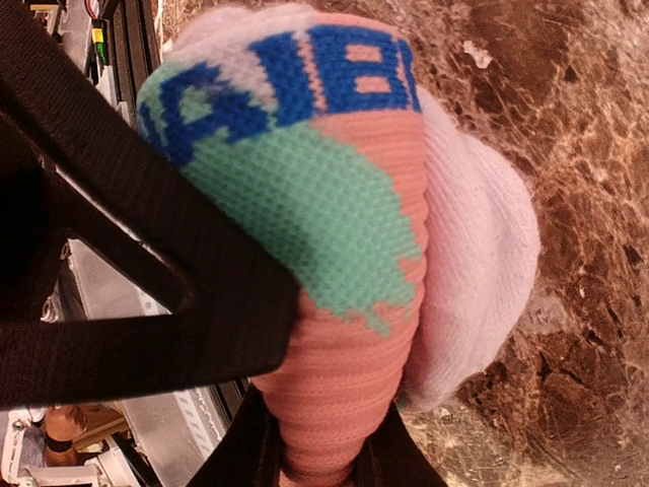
how much farther is the surface at (104, 460) compared to the surface at (89, 70)
Use centimeters. 41 centimetres
Measured from the camera, is the surface at (149, 436) farther than the rolled pink sock at (335, 203)? Reply YES or NO. YES
What's the extra depth of the surface at (114, 288) beyond the surface at (96, 384) (centimeters)? 27 centimetres
What's the length of the vector from the rolled pink sock at (335, 203) to the surface at (149, 436) (centimeters)? 51 centimetres
what depth is the surface at (447, 135) at
Use centimeters. 6 centimetres
does the surface at (466, 334) exceed 11 centimetres in distance from the camera
Reply YES or NO. NO
The surface at (89, 70) and the surface at (104, 460): distance (centimeters)? 91 centimetres
